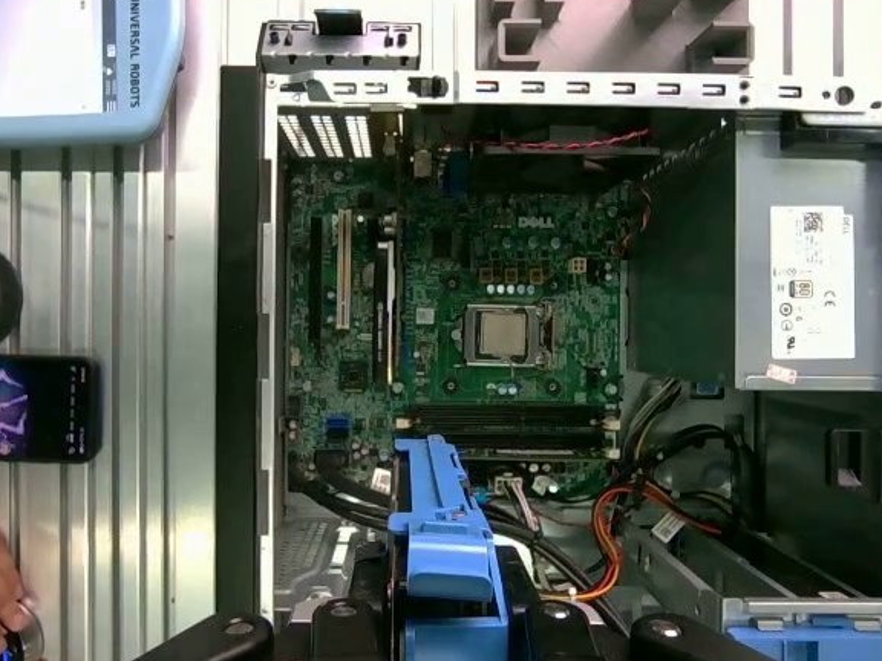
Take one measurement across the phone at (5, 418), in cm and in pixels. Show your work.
Real span ≈ 7.8 cm
Edges: (5, 460), (7, 356)
Apparent span = √((7 − 5)² + (460 − 356)²) = 104 px
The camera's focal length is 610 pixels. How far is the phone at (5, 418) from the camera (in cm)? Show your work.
Distance = focal length × real span / apparent span = 610 × 7.8 / 104 = 45.8 cm
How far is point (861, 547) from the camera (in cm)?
33.9
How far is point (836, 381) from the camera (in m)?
0.30
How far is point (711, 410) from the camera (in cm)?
45.2
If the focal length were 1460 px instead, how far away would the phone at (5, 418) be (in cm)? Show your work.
Distance = focal length × real span / apparent span = 1460 × 7.8 / 104 = 109.5 cm
